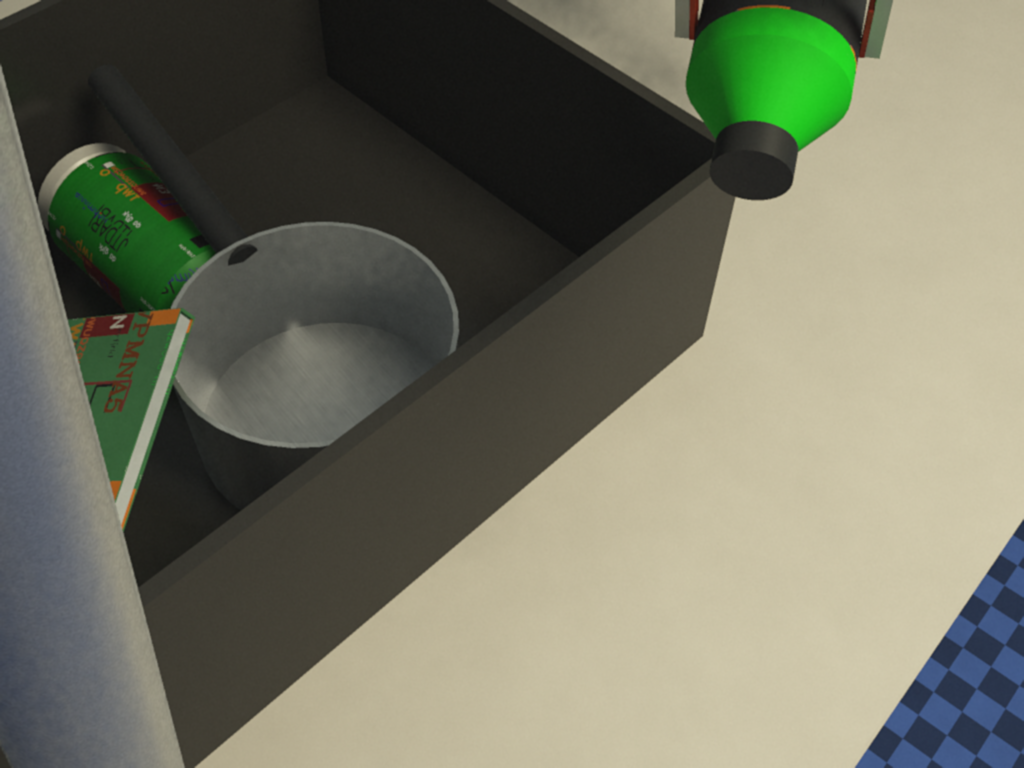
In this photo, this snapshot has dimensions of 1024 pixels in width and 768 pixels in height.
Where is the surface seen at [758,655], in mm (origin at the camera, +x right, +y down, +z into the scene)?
(141, 155, 682)

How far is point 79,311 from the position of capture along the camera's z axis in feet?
2.69

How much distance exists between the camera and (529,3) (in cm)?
105.0

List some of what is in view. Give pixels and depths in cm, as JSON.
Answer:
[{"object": "bottle", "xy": [771, 84], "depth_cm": 42.0}]

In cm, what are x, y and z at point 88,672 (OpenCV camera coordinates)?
(-9.0, 6.1, 25.3)

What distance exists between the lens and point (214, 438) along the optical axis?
0.66 m

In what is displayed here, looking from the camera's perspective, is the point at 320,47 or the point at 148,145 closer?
the point at 148,145

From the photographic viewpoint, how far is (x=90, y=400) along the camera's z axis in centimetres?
64.8

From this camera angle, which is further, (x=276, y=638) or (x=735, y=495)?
(x=735, y=495)

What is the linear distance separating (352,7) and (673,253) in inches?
13.90

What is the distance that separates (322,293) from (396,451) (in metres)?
0.23

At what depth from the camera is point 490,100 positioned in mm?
831

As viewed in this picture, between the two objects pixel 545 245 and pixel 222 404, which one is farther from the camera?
pixel 545 245

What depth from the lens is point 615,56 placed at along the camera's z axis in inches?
39.67

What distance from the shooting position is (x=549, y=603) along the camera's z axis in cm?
69.8

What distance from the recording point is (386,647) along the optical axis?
2.230 feet

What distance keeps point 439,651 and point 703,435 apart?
0.23 metres

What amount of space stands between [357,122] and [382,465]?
0.44 meters
